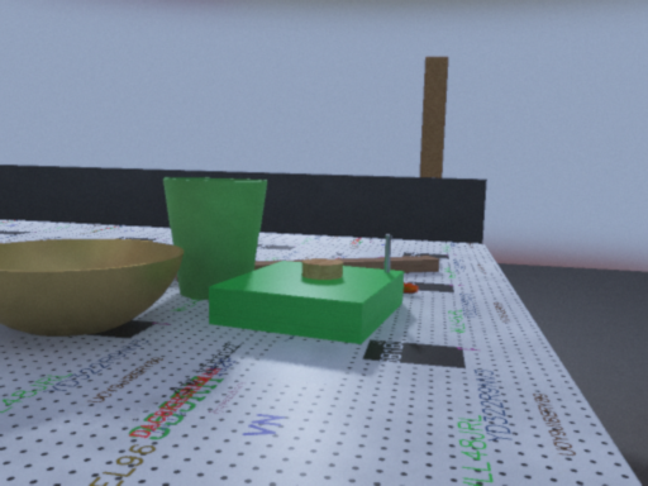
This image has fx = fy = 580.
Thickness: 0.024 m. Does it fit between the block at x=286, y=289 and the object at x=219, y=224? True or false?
False.
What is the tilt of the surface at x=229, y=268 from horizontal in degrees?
82°.
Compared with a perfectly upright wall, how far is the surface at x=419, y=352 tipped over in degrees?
90°.
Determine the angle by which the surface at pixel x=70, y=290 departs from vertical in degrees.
22°.
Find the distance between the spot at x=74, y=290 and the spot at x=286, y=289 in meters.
0.141 m.
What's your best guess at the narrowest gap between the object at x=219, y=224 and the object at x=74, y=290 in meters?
0.023 m.
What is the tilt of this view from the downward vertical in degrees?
83°.
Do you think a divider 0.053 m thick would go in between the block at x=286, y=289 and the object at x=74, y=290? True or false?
False.
